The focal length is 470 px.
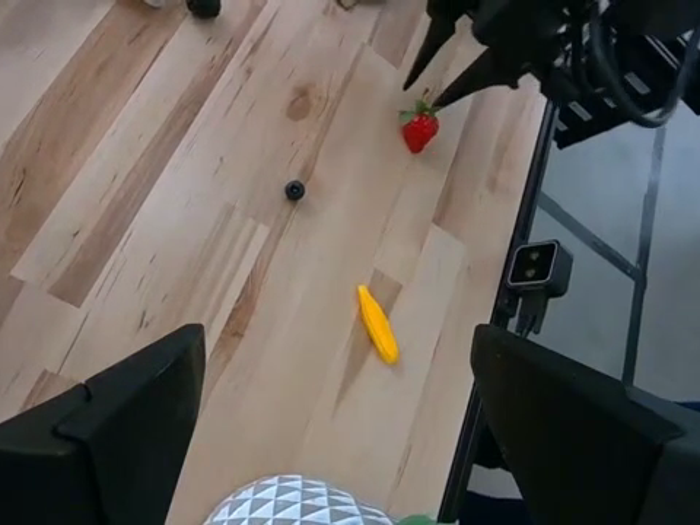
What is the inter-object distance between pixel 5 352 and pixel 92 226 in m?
0.092

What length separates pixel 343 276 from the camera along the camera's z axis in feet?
1.295

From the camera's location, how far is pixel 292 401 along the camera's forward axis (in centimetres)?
35.8

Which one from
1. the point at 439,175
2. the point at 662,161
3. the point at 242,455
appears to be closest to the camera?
the point at 242,455

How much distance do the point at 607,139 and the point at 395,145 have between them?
2461mm

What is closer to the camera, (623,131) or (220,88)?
(220,88)

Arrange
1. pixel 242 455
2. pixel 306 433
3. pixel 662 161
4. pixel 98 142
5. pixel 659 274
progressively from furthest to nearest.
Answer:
1. pixel 662 161
2. pixel 659 274
3. pixel 306 433
4. pixel 242 455
5. pixel 98 142

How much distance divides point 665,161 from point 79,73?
3.159 meters

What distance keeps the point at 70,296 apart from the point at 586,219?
2.387m

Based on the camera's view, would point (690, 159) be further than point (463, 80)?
Yes

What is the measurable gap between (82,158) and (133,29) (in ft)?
0.356

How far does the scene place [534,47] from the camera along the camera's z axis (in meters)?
0.370

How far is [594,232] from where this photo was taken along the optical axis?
2.307m

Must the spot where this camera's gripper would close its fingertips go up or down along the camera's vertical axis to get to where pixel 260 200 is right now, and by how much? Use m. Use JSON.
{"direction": "up", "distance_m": 0.068}

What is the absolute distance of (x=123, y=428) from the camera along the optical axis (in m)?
0.064

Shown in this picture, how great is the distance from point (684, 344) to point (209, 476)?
9.278ft

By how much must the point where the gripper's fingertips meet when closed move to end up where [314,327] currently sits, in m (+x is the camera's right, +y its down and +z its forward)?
(-0.029, 0.032, 0.266)

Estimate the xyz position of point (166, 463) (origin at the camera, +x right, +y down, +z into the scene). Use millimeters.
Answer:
(-32, 36, 80)

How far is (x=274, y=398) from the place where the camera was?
1.148ft

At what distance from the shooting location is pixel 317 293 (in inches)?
14.96

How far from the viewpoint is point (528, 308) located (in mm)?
458

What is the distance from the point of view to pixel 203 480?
31.7 cm

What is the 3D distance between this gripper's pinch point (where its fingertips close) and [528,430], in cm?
4.0

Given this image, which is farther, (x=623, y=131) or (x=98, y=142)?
(x=623, y=131)

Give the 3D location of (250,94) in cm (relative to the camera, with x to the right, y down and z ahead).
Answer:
(-8.1, -13.6, 37.5)

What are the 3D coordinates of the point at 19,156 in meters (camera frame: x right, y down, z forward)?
(-0.209, -0.067, 0.280)

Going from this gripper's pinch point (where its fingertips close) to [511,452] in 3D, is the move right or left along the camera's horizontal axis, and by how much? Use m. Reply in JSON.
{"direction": "right", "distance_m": 0.031}
